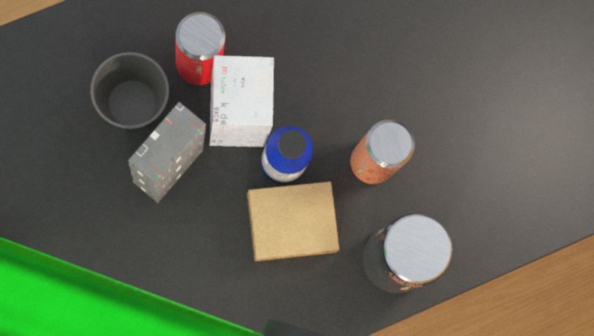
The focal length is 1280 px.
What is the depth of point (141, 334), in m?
0.949
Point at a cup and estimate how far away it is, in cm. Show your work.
Location: (129, 90)
Opposite edges: (102, 63), (156, 117)
Apparent span = sqrt((156 - 102)^2 + (117 - 63)^2) = 76 px
Real span ≈ 8.9 cm
Distance = focal length * real span / apparent span = 1280 * 8.9 / 76 = 149.9 cm
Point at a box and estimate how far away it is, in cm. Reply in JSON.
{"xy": [167, 152], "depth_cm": 131.3}
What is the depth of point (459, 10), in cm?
154.4
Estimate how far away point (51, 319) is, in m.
0.929
